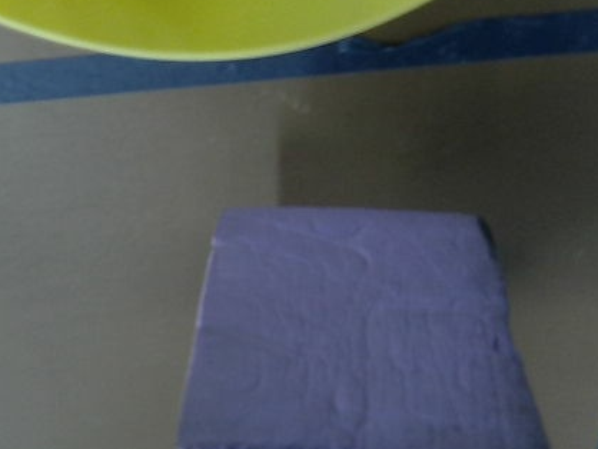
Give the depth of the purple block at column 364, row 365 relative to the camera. 10.7 cm
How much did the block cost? The photo doesn't show what the block cost, so I can't tell.
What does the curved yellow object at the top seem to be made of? It looks like smooth plastic.
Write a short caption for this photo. A block sits on a flat surface near a strip of tape and the curved edge of a dish-like object.
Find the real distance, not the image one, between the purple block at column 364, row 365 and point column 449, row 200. 7.6 cm
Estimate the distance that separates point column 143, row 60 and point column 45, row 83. 2.4 cm
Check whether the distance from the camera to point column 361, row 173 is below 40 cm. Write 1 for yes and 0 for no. 1
